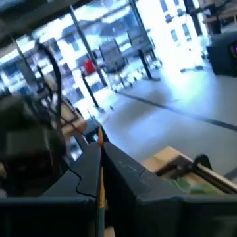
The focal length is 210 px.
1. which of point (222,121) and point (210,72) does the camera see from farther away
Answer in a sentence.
Point (210,72) is deeper.
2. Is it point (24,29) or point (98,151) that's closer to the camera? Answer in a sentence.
Point (98,151) is the nearer one.
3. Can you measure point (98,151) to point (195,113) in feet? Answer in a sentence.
It comes to 9.3 feet.
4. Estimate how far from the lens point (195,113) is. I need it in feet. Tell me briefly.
Roughly 9.1 feet from the viewpoint.
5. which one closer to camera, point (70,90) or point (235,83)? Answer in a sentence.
Pretty sure it's point (235,83).
